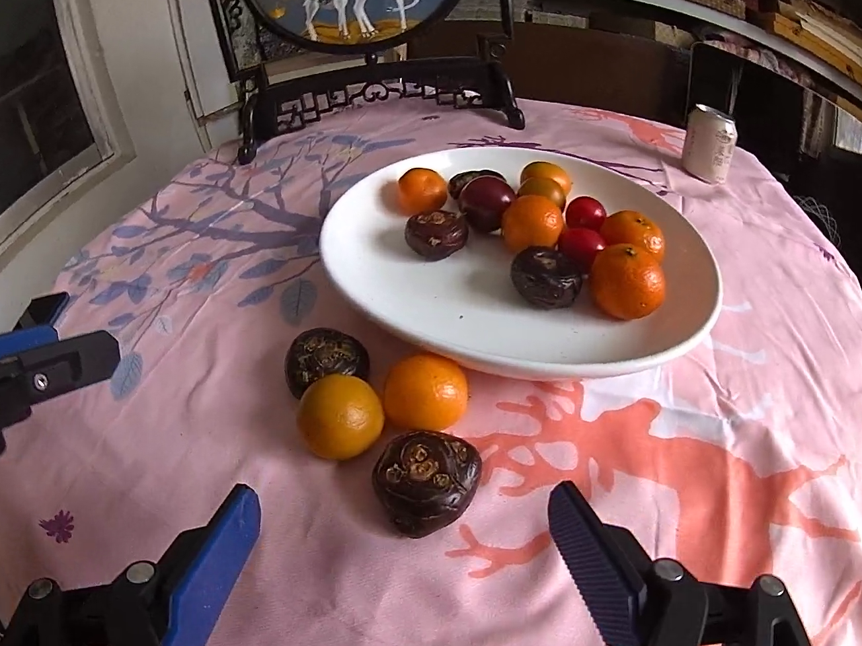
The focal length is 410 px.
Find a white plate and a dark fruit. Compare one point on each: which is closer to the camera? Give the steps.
White plate: at (458, 306), depth ≈ 22.4 cm
Dark fruit: at (425, 476), depth ≈ 15.1 cm
Comparison: 15.1 < 22.4
Closer to the camera: dark fruit
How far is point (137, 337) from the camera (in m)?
0.249
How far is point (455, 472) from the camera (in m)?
0.150
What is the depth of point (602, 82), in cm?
81.0
